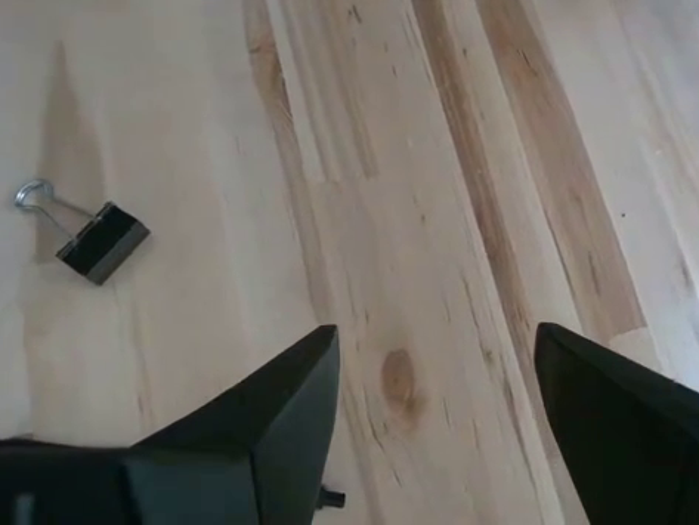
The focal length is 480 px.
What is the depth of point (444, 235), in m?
0.260
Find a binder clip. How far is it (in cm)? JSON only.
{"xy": [102, 244], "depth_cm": 20.6}
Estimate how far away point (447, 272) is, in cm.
25.5
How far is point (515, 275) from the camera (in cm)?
26.5
